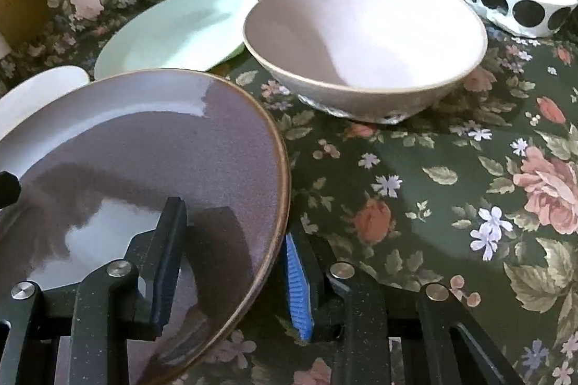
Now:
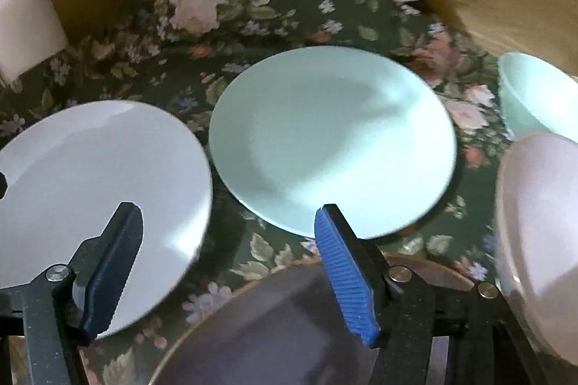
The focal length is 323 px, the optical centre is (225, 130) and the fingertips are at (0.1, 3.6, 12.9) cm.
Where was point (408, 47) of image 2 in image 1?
out of view
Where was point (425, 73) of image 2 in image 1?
out of view
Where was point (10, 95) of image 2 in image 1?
out of view
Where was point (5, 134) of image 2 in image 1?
out of view
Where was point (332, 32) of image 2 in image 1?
out of view
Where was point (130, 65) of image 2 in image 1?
[57, 56]
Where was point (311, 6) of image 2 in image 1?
out of view
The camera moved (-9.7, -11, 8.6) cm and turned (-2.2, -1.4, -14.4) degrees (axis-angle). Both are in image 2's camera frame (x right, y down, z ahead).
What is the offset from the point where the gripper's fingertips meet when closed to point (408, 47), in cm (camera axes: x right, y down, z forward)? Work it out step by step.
Same point in image 1: out of view, so can't triangulate
Depth by eye ≈ 23.8 cm
Right of the camera ≈ 15.7 cm
Down from the camera ≈ -7.1 cm
From the fingertips = (right, down, depth) - fingertips = (15.7, -7.1, 23.8) - (0.1, 3.6, 12.9) = (15.6, -10.7, 10.9) cm
Would the fingertips close on that exact spot? no
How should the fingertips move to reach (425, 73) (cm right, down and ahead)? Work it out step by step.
Same point in image 1: out of view, so can't triangulate
Depth by eye ≈ 25.7 cm
Right of the camera ≈ 18.6 cm
Down from the camera ≈ -5.3 cm
From the fingertips = (right, down, depth) - fingertips = (18.6, -5.3, 25.7) - (0.1, 3.6, 12.9) = (18.5, -8.9, 12.8) cm
Would the fingertips close on that exact spot? no
